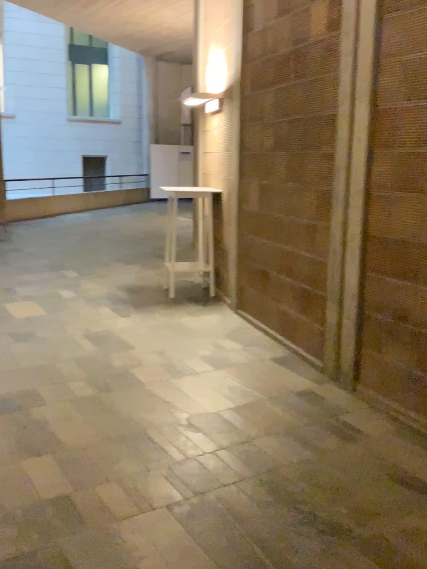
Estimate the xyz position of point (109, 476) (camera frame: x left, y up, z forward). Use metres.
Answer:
(0.49, -0.90, 2.78)

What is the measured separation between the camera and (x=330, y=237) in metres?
3.94

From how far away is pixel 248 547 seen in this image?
90.1 inches

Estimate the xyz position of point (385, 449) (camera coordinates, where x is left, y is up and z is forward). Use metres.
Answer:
(-0.91, -0.87, 3.08)

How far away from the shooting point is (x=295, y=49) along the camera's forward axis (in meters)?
4.30

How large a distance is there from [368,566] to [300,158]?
2.89 m

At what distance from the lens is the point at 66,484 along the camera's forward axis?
2.71 meters

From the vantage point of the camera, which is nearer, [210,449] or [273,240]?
[210,449]

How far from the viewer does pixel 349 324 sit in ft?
12.6

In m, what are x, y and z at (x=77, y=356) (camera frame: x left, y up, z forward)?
(1.01, -0.54, 4.37)

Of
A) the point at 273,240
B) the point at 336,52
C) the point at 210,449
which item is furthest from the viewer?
the point at 273,240

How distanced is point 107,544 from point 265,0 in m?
4.15

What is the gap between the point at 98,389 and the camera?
380cm

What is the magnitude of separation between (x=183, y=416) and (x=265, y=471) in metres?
0.73

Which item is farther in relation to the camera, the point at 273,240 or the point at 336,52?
the point at 273,240

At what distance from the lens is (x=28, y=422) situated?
10.9 feet

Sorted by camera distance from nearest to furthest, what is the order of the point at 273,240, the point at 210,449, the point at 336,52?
the point at 210,449, the point at 336,52, the point at 273,240

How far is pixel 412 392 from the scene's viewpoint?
3.37 metres

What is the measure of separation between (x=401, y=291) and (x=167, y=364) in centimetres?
176

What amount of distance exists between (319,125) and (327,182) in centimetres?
42

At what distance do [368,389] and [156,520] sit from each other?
5.85ft

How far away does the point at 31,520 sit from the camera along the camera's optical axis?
2.45m

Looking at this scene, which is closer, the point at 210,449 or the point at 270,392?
the point at 210,449
